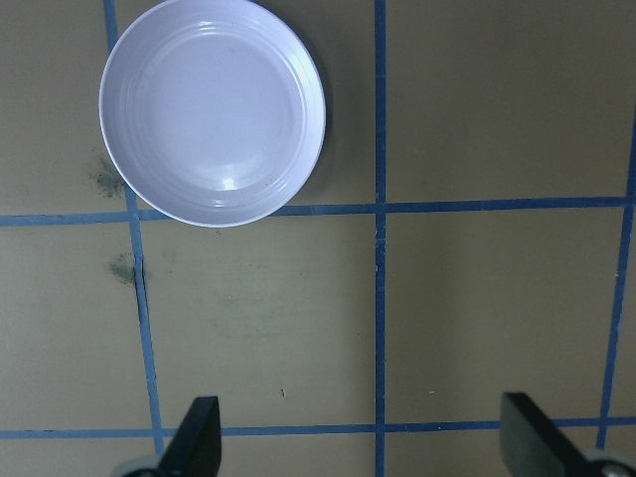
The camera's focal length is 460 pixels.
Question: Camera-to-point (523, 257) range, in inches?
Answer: 17.8

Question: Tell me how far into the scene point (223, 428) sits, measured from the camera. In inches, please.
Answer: 19.4

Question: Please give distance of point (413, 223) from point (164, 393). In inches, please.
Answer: 12.4

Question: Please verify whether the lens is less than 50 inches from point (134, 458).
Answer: yes

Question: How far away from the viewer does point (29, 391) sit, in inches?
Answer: 19.1

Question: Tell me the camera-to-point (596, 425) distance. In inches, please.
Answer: 19.2

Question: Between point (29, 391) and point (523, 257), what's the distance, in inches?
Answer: 20.8

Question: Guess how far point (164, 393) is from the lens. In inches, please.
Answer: 19.1

